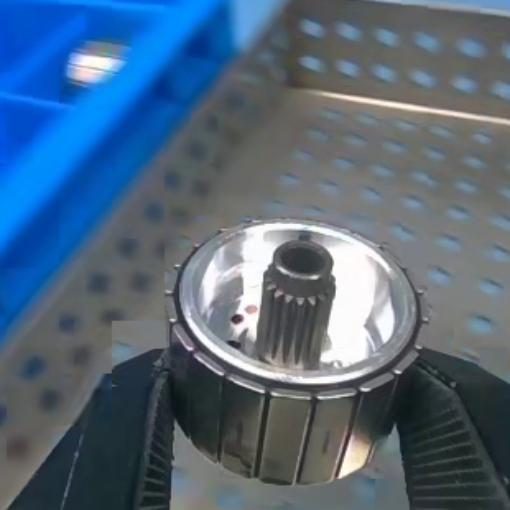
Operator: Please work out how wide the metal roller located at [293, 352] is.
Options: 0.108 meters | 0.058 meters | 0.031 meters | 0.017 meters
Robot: 0.031 meters
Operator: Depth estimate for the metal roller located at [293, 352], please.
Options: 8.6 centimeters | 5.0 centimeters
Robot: 8.6 centimeters
